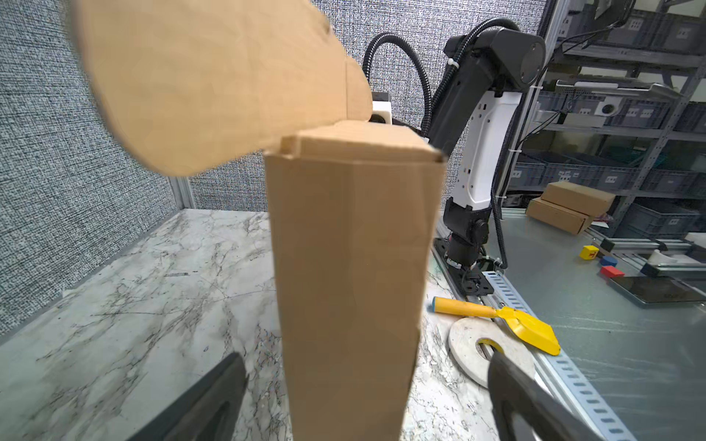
If you want to line up with the white tape roll at (x=471, y=331), is it a left or a right move? right
Work out how far left or right the yellow scoop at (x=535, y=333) is from the claw. Report lengths in centimetres. Use signs: + is left. -28.0
I need the approach-axis distance from the fingertips to the white tape roll at (x=471, y=331). Report lengths in centimetres. 22.7
Compute the depth of the yellow scoop in camera coordinates. Report lengths in centimetres. 39.7
